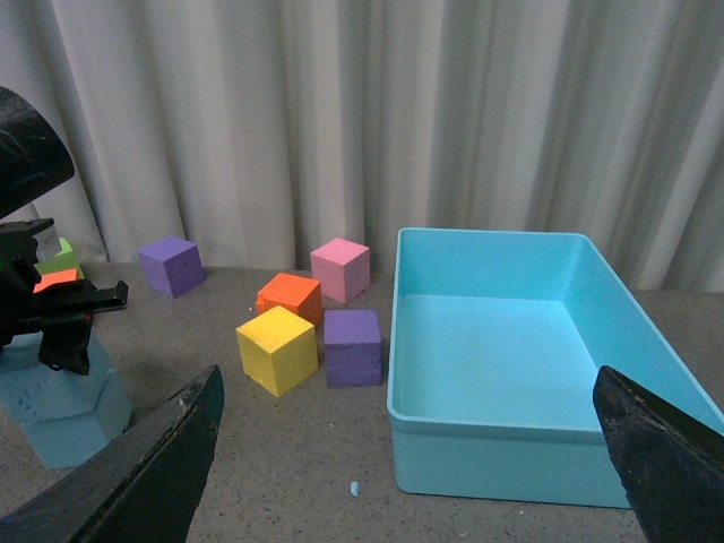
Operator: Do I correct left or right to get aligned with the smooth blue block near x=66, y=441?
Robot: left
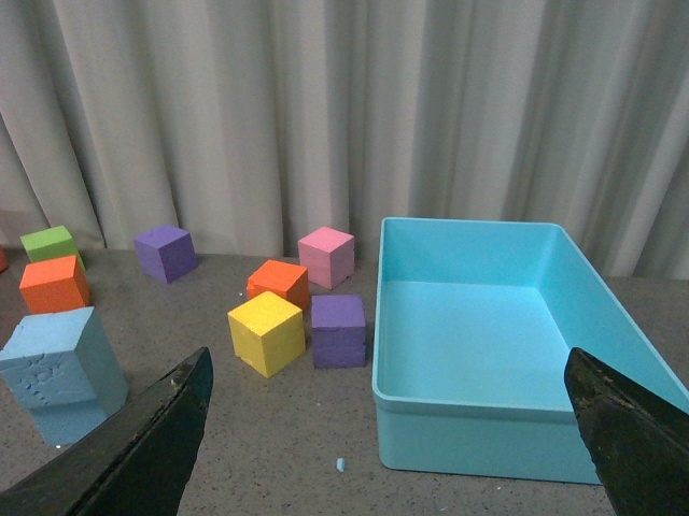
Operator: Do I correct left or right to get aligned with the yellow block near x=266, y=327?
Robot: left
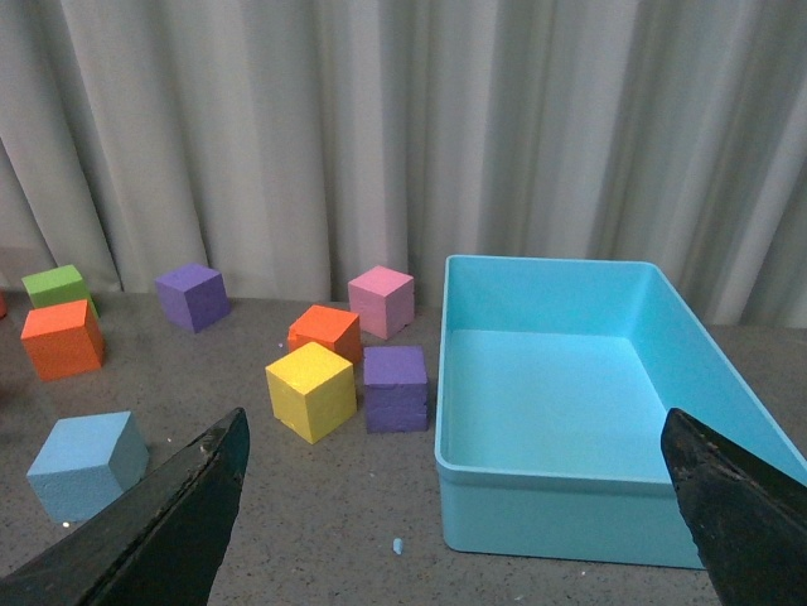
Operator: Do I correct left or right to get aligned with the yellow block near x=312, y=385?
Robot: left
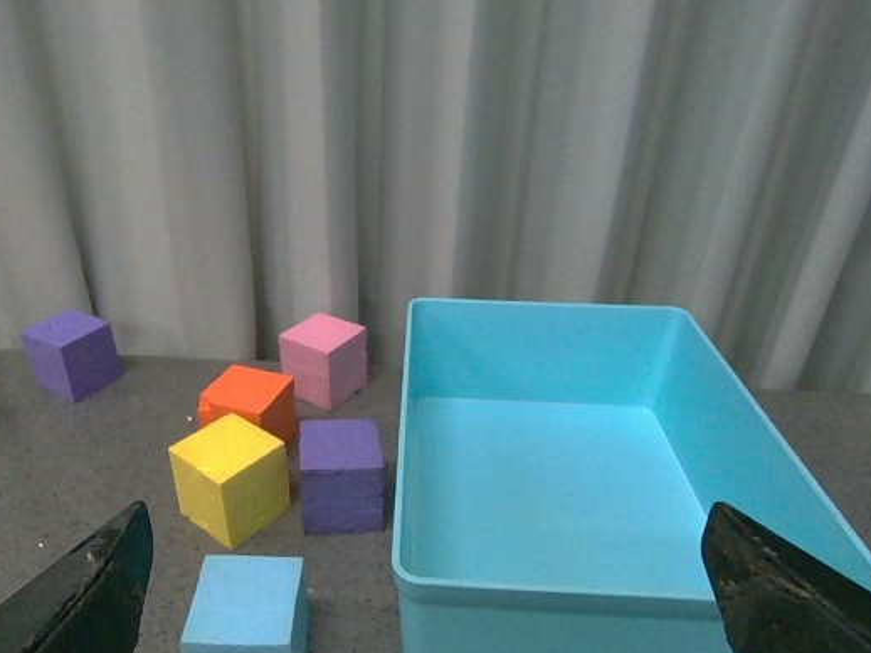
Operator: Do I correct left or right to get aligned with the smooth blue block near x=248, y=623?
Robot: left
